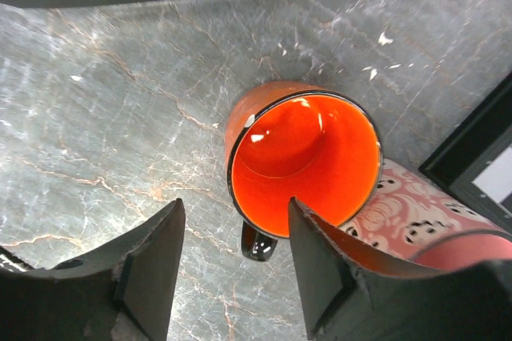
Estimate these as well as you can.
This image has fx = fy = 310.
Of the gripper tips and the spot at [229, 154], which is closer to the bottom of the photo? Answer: the gripper tips
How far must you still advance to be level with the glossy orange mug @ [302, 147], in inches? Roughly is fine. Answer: ~3in
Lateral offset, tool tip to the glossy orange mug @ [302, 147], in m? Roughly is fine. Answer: right by 0.05m
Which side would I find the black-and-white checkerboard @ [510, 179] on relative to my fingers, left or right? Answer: right
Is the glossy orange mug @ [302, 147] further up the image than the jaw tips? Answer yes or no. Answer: yes
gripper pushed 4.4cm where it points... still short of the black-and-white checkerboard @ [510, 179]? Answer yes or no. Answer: yes
